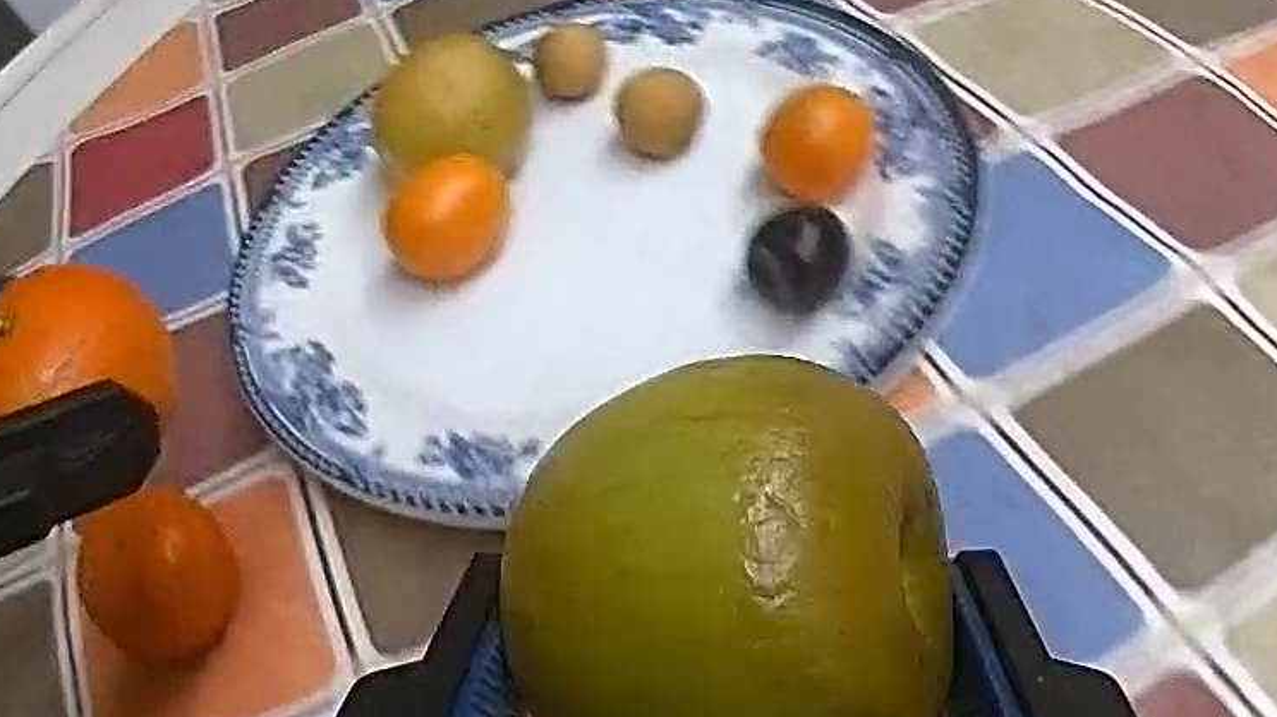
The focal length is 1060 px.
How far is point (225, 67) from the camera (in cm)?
41.5
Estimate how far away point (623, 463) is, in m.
0.10
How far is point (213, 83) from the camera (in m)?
0.41
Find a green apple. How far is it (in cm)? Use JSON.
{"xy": [726, 590], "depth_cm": 8.7}
